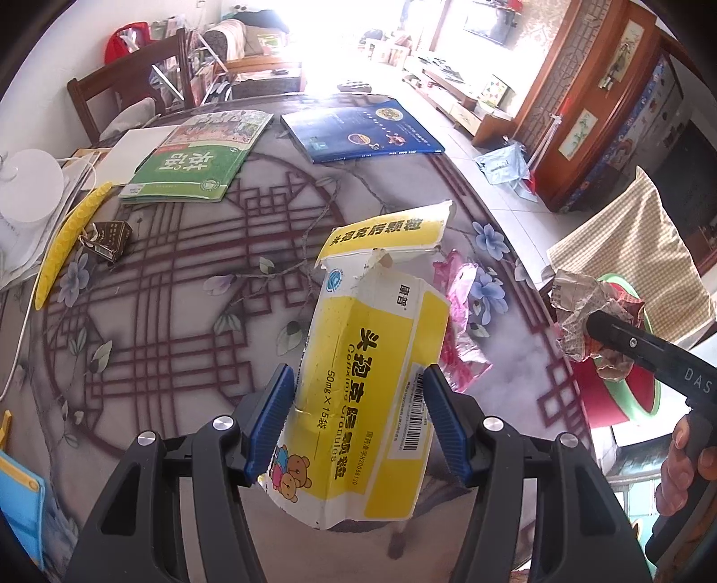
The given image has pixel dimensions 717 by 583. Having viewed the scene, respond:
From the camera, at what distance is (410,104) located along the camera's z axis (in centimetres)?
235.8

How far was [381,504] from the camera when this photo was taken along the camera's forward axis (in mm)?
99

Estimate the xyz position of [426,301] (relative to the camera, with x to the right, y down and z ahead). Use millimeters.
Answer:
(31, -1, 123)

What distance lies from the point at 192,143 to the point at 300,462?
470 millimetres

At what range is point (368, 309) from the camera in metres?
0.110

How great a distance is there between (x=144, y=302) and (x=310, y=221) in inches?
8.15

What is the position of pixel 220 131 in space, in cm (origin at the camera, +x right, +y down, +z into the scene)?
(-23.4, -28.9, 35.7)

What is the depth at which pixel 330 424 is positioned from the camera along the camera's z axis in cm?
9.6

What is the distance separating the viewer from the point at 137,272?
23.6cm

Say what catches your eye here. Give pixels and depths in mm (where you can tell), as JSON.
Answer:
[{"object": "green book", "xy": [197, 162], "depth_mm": 314}, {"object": "pink wrapper", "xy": [456, 322], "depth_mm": 236}, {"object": "bin", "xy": [628, 385]}, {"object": "patterned table", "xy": [179, 278], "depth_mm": 243}, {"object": "yellow strip", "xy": [67, 238]}, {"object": "small brown carton", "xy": [107, 238]}]

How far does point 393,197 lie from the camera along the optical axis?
1.143 ft

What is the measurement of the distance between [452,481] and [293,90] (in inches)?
84.63

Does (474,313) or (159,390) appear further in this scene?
(474,313)

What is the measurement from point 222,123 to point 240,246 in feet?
0.986

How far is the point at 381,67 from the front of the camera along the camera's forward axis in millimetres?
3037

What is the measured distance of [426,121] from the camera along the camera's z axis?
218.7cm

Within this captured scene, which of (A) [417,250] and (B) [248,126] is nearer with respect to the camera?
(A) [417,250]

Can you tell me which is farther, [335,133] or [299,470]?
[335,133]
